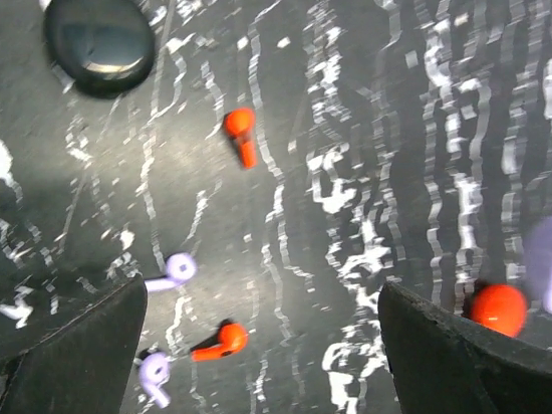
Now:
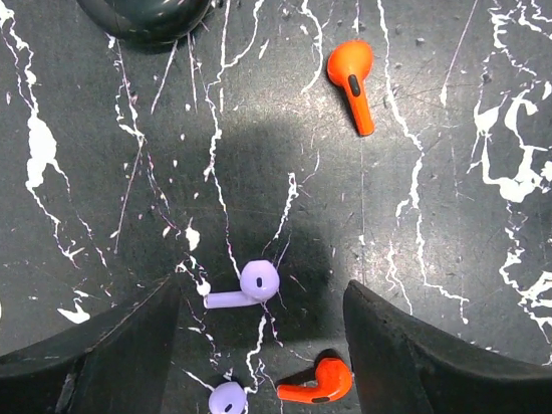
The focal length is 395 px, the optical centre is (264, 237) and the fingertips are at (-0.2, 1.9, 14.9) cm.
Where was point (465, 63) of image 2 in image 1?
[301, 129]
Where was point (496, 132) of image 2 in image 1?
[320, 170]
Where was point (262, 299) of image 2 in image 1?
[182, 283]
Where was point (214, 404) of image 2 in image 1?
[146, 370]
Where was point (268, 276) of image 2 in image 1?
[188, 265]
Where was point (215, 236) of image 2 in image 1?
[146, 236]
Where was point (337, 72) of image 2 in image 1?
[233, 128]
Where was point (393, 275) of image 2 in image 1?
[267, 262]
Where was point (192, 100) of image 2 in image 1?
[129, 137]
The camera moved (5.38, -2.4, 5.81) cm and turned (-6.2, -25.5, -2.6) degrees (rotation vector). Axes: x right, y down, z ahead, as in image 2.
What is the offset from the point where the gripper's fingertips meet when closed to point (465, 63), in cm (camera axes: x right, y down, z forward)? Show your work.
Same point in image 1: (301, 129)
Lens distortion: small
Corrected for the turn = (301, 129) rotated by (6.2, 25.5, 2.6) degrees = (514, 65)
Shift in x = 514 - 465 = 49 px
Pixels from centre = 514 - 264 = 250 px
Depth = (focal length * move right - pixels from centre * move ahead) / shift = (395 * 5.38 - 250 * 5.81) / 49 = (2125.1 - 1452.5) / 49 = 672.6 / 49 = 13.7 cm
Right of the camera = (x - centre x) * depth / focal length = (465 - 264) * 13.7 / 395 = 7.0 cm
Down from the camera = (y - centre y) * depth / focal length = (63 - 237) * 13.7 / 395 = -6.0 cm
From the fingertips = (right, down, depth) - fingertips = (7.0, -6.0, 13.7) - (-0.2, 1.9, 14.9) = (7.2, -7.9, -1.2) cm
If I closed now, would that point be between the fingertips? no
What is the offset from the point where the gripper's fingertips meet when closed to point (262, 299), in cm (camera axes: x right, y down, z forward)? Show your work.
Same point in image 1: (182, 283)
Lens distortion: small
Corrected for the turn = (182, 283) rotated by (6.2, 25.5, 2.6) degrees = (360, 240)
Shift in x = 360 - 262 = 98 px
Pixels from centre = 360 - 264 = 96 px
Depth = (focal length * move right - pixels from centre * move ahead) / shift = (395 * 5.38 - 96 * 5.81) / 98 = (2125.1 - 557.76) / 98 = 1567.34 / 98 = 16.0 cm
Right of the camera = (x - centre x) * depth / focal length = (262 - 264) * 16.0 / 395 = -0.1 cm
Down from the camera = (y - centre y) * depth / focal length = (299 - 237) * 16.0 / 395 = 2.5 cm
From the fingertips = (right, down, depth) - fingertips = (-0.1, 2.5, 16.0) - (-0.2, 1.9, 14.9) = (0.1, 0.6, 1.1) cm
If I closed now, would that point be between the fingertips? maybe
